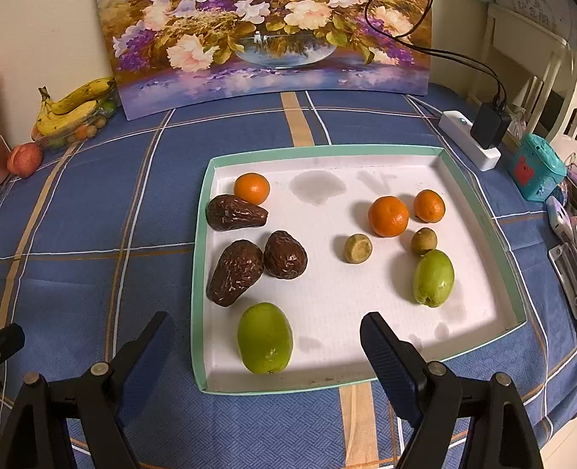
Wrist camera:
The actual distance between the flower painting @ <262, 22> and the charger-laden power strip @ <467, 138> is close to 373mm.
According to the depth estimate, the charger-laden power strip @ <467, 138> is 322mm from the camera.
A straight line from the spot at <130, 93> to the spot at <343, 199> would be 421mm long.
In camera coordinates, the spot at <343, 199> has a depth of 274mm.
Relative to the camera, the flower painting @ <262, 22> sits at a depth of 325mm.
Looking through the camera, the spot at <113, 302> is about 211mm away.
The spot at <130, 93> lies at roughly 367mm from the camera.
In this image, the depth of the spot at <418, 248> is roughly 225mm.
